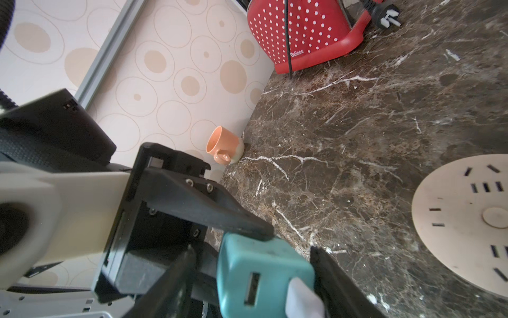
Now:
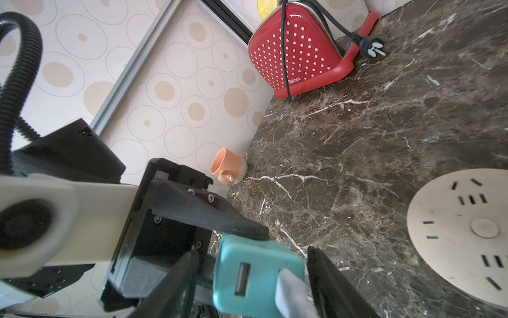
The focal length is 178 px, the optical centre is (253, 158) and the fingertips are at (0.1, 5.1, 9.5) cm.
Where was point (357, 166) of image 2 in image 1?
[360, 148]
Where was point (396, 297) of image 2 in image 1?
[392, 281]
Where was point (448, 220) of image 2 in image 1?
[457, 208]
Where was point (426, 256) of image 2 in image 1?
[429, 244]
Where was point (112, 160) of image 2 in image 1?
[101, 139]
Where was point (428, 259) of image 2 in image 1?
[432, 246]
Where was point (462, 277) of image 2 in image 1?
[467, 267]
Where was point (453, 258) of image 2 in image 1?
[459, 247]
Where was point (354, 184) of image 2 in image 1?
[356, 167]
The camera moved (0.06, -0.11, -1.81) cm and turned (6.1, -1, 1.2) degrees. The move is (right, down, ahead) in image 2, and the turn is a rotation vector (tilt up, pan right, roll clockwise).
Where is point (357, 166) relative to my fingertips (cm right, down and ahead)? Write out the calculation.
In image 1: (360, 148)
Lens distortion: small
Corrected for the turn = (360, 148) rotated by (-6.1, 1, -1.2) degrees = (364, 165)
Shift in x = 364 - 357 = 7 px, too small to triangulate
Depth ≈ 28.7 cm
Right of the camera ≈ 16.9 cm
Down from the camera ≈ 1.2 cm
Offset = (right, down, depth) - fingertips = (16.9, 1.2, 28.7) - (0.1, 5.1, 9.5) = (16.8, -3.9, 19.2) cm
Between the fingers? no
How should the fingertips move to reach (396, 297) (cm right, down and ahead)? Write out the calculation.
In image 1: (392, 281)
Lens distortion: small
Corrected for the turn = (392, 281) rotated by (-6.1, 1, -1.2) degrees = (412, 310)
Shift in x = 412 - 396 = 16 px
Pixels from centre = 412 - 253 = 159 px
Depth = (focal length × move right - pixels from centre × move ahead) / shift = (178 × 0.06 - 159 × (-1.81)) / 16 = (10.68 - (-287.79)) / 16 = 298.47 / 16 = 18.7 cm
Right of the camera ≈ 15.1 cm
Down from the camera ≈ 13.7 cm
Offset = (right, down, depth) - fingertips = (15.1, 13.7, 18.7) - (0.1, 5.1, 9.5) = (15.0, 8.6, 9.2) cm
Between the fingers? no
